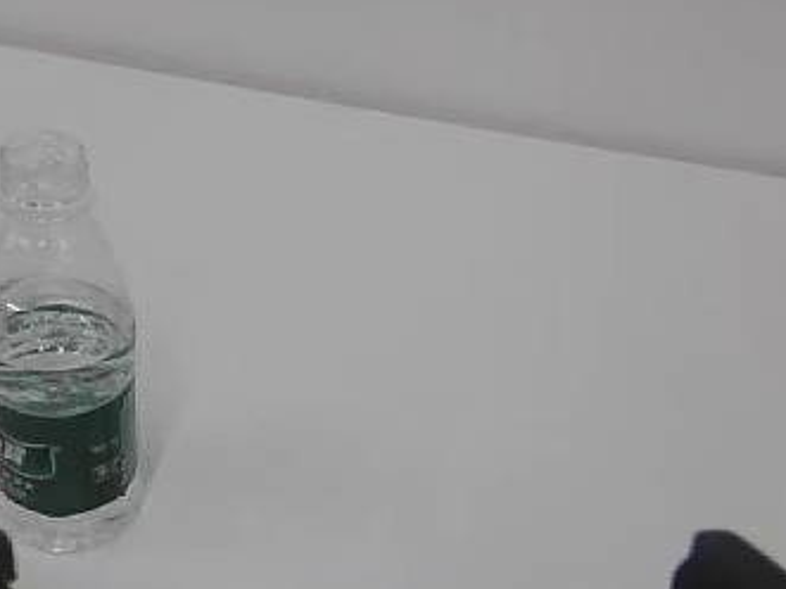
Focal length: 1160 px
If someone accidentally deleted half the image and the bottle @ (53, 324) survived, which half went, left or right?
a. left
b. right
b
Suppose someone pokes the bottle @ (53, 324) so it slides right in the picture; does it go away from the centre or toward the centre of the frame?
a. toward the centre
b. away from the centre
a
